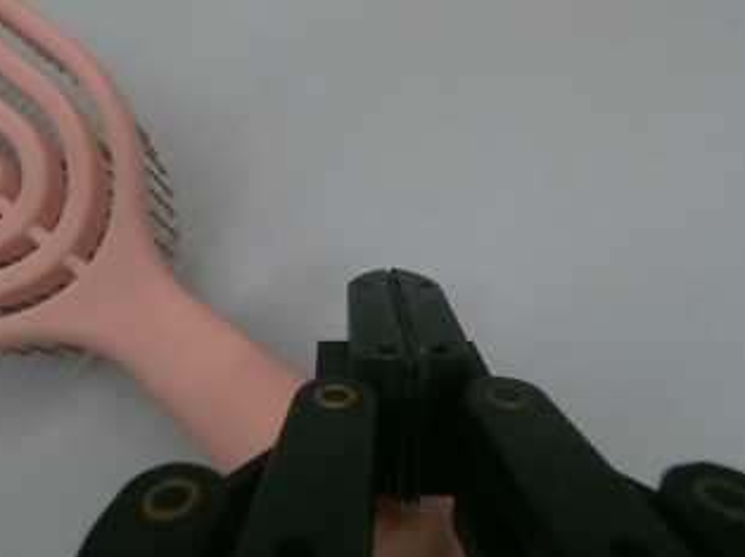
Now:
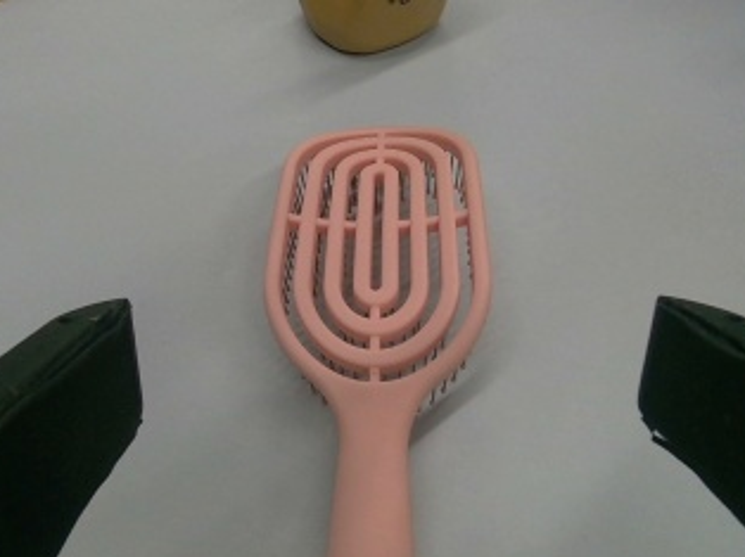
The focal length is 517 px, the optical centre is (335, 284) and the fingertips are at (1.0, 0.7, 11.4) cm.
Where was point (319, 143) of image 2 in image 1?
out of view
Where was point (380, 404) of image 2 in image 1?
[117, 282]
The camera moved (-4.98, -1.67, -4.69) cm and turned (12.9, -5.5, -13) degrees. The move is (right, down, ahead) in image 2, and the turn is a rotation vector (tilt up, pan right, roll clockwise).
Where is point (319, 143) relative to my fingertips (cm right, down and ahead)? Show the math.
In image 1: out of view, so can't triangulate
Depth by eye: about 20.4 cm
Right of the camera = (x - centre x) * depth / focal length = (319 - 335) * 20.4 / 517 = -0.6 cm
Down from the camera = (y - centre y) * depth / focal length = (143 - 284) * 20.4 / 517 = -5.6 cm
From the fingertips = (right, down, depth) - fingertips = (-0.6, -5.6, 20.4) - (1.0, 0.7, 11.4) = (-1.6, -6.3, 9.0) cm
Between the fingers? no
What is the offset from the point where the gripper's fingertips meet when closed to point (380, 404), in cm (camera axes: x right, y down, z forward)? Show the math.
In image 1: (117, 282)
Lens distortion: small
Without the rotation = (117, 282) rotated by (-12.9, 5.5, 13) degrees = (163, 354)
Disparity in x = 163 - 380 = -217 px
Pixels from centre = 163 - 335 = -172 px
Depth = (focal length * move right - pixels from centre * move ahead) / disparity = (517 * (-4.98) - (-172) * (-4.69)) / (-217) = (-2574.66 - 806.68) / (-217) = -3381.34 / (-217) = 15.6 cm
Right of the camera = (x - centre x) * depth / focal length = (380 - 335) * 15.6 / 517 = 1.4 cm
Down from the camera = (y - centre y) * depth / focal length = (404 - 284) * 15.6 / 517 = 3.6 cm
From the fingertips = (right, down, depth) - fingertips = (1.4, 3.6, 15.6) - (1.0, 0.7, 11.4) = (0.4, 2.9, 4.2) cm
Between the fingers? no
